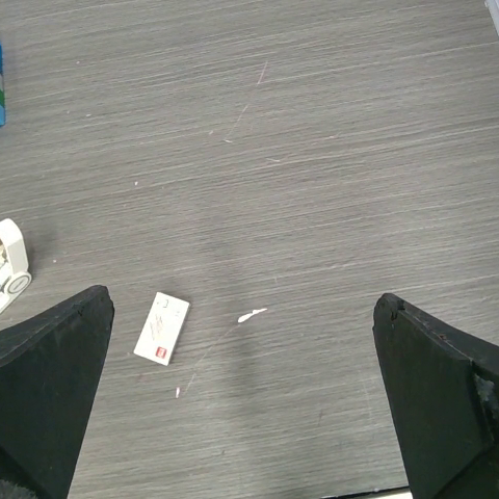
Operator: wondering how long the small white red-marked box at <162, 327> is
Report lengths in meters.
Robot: It's 0.053 meters long.
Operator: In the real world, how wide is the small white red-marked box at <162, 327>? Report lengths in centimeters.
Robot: 2.9 centimeters wide.
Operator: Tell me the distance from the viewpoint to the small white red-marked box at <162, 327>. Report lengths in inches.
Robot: Depth: 14.7 inches.
